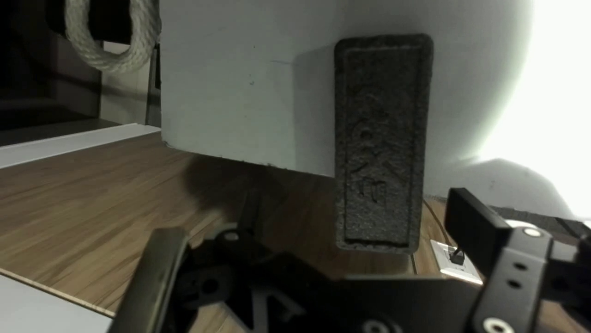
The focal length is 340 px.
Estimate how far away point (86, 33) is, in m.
0.30
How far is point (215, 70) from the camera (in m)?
0.23
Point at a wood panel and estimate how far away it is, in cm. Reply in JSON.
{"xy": [93, 194], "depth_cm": 72.2}
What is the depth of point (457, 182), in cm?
21.1
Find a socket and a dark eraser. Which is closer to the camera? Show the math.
Socket: at (444, 259), depth ≈ 75.4 cm
Dark eraser: at (383, 143), depth ≈ 18.1 cm
Comparison: 18.1 < 75.4
Closer: dark eraser
